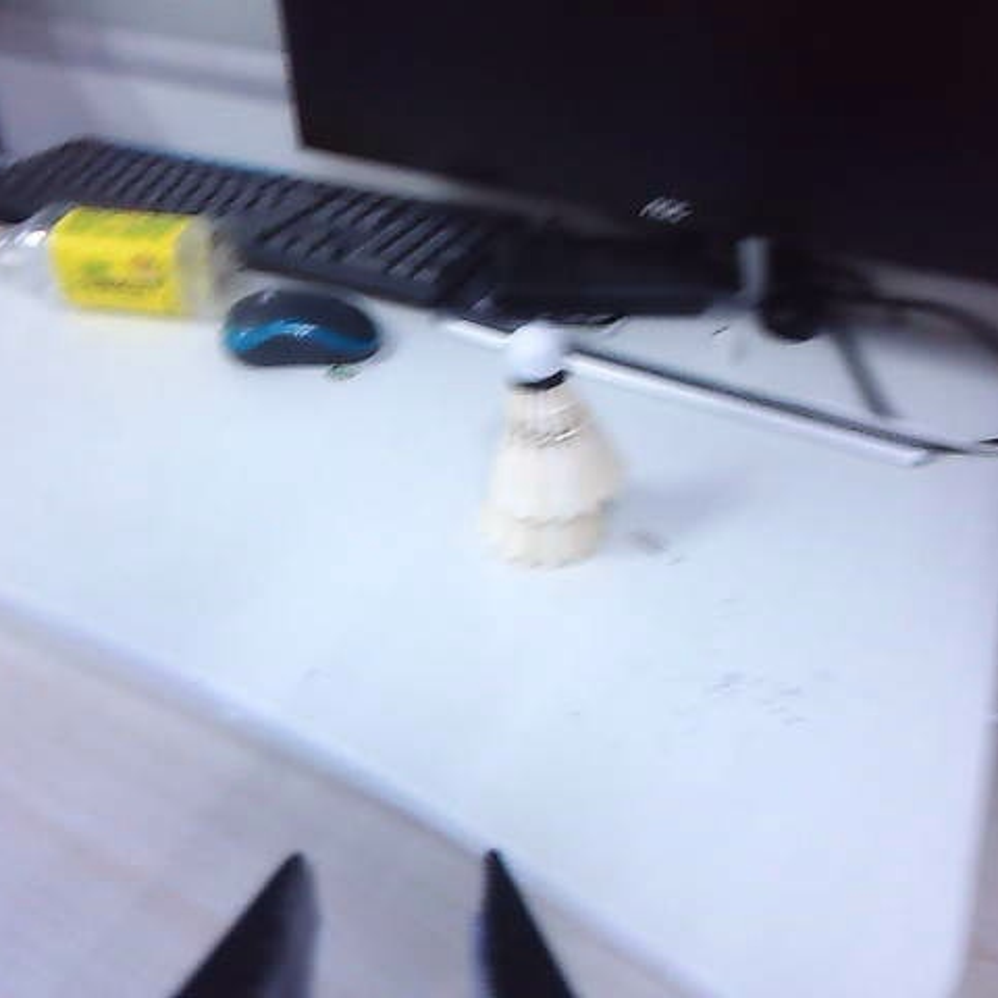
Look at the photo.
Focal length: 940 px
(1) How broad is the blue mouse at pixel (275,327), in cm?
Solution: About 4.4 centimetres.
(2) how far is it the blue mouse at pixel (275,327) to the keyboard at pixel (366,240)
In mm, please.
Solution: My estimate is 135 millimetres.
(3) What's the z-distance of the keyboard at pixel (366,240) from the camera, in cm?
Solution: Roughly 66.8 centimetres from the viewpoint.
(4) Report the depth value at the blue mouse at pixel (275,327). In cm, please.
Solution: Estimated at 56.7 centimetres.
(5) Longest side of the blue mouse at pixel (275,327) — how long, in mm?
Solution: Probably 90 millimetres.
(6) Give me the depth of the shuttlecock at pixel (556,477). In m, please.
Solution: Somewhere near 0.418 metres.
